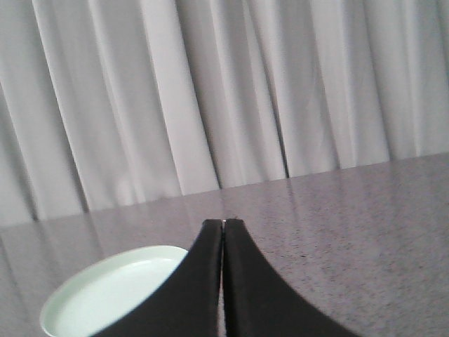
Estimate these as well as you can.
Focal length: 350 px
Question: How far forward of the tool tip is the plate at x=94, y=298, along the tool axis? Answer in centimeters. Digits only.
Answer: 24.2

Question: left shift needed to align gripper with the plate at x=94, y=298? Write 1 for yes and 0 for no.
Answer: 1

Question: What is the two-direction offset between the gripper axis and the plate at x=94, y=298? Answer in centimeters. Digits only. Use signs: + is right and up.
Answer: [-15.8, -25.0]

